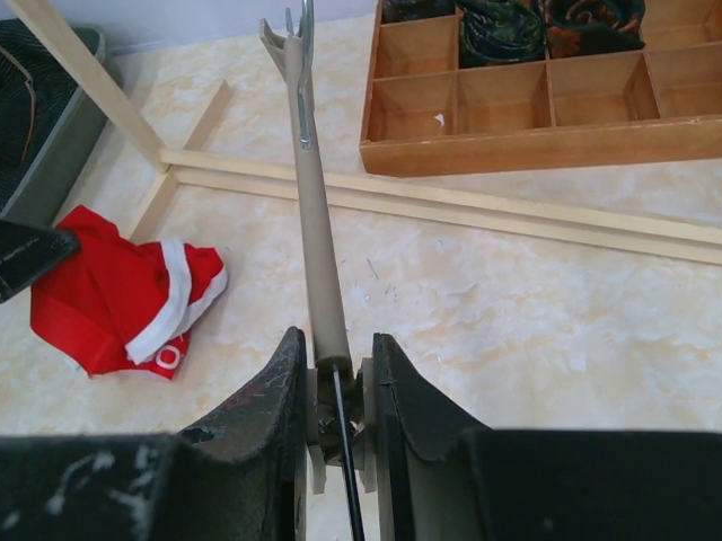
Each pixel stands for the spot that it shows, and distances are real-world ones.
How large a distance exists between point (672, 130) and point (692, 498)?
455 millimetres

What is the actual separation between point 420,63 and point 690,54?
0.26 m

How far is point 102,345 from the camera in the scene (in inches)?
15.39

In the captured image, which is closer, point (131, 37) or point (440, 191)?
point (440, 191)

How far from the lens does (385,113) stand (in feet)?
1.67

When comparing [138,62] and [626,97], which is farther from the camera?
[138,62]

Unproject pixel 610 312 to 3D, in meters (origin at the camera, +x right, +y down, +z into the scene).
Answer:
(0.196, 0.033, 0.380)

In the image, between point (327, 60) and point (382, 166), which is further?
point (327, 60)

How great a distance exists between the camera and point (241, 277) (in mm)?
473

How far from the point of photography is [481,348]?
0.39 meters

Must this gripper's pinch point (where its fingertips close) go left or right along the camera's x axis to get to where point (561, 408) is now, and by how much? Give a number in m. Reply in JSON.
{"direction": "right", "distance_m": 0.150}

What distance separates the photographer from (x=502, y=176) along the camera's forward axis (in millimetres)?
461

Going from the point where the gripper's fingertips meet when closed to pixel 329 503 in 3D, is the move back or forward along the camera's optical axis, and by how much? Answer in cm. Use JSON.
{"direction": "forward", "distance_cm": 21.0}

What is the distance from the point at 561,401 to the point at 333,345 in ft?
0.93

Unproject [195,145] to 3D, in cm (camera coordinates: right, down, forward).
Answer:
(-19.0, -14.4, 56.2)

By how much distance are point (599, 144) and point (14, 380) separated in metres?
0.59

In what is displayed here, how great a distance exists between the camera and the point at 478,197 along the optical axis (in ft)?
1.34

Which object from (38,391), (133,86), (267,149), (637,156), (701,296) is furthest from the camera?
(133,86)

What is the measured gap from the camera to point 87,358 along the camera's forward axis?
0.39 m

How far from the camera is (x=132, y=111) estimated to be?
472 mm

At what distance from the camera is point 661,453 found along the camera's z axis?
3.3cm

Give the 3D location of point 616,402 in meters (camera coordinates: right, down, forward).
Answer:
(0.185, 0.096, 0.349)

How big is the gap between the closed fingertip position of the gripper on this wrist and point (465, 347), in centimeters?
26.3

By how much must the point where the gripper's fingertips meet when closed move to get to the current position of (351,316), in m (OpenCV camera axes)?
(-0.005, 0.019, 0.279)

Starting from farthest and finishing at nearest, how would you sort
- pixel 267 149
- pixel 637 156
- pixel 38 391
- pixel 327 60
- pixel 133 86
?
pixel 133 86 > pixel 327 60 > pixel 267 149 > pixel 38 391 > pixel 637 156

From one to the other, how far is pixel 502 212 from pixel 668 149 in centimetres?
15.4

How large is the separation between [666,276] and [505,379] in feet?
0.50
